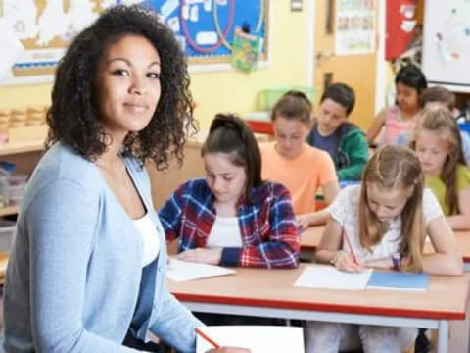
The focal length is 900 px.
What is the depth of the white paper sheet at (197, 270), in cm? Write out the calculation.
Endpoints: (168, 261), (235, 272)
Real size: about 22.3 cm
Size in the image = sqrt((235 - 168)^2 + (272 - 261)^2) = 68 px
Distance from the camera = focal length * real size / size in the image = 900 * 22.3 / 68 = 295.1 cm
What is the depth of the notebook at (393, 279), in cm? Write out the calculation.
Endpoints: (369, 279), (428, 282)
Real size: about 18.9 cm
Size in the image = sqrt((428 - 369)^2 + (282 - 279)^2) = 59 px
Distance from the camera = focal length * real size / size in the image = 900 * 18.9 / 59 = 288.3 cm
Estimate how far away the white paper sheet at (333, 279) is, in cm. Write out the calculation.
Endpoints: (299, 275), (369, 280)
Real size: about 22.4 cm
Size in the image = sqrt((369 - 299)^2 + (280 - 275)^2) = 70 px
Distance from the camera = focal length * real size / size in the image = 900 * 22.4 / 70 = 288.0 cm
